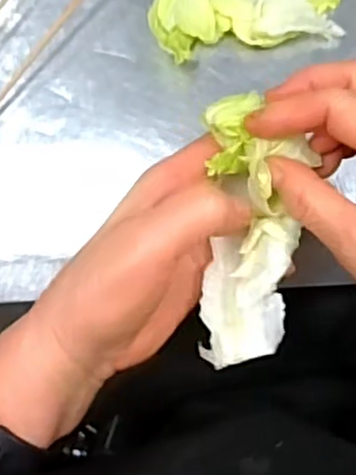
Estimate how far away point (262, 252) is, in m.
0.285
